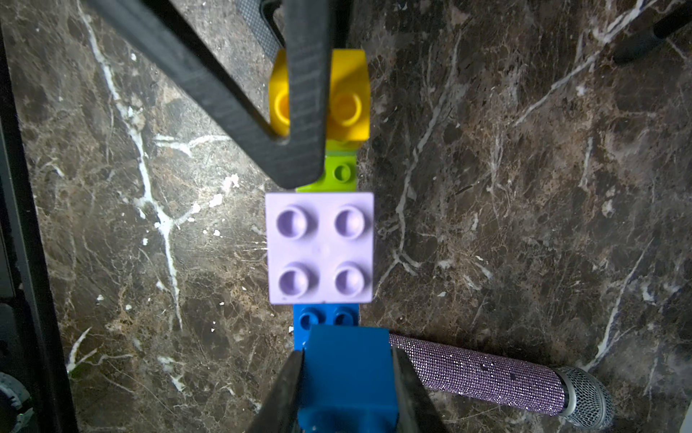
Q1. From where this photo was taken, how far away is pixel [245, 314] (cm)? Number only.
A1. 24.5

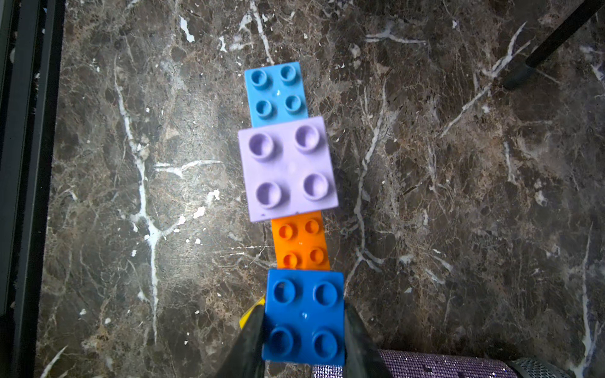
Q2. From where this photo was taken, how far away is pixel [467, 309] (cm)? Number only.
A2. 22.5

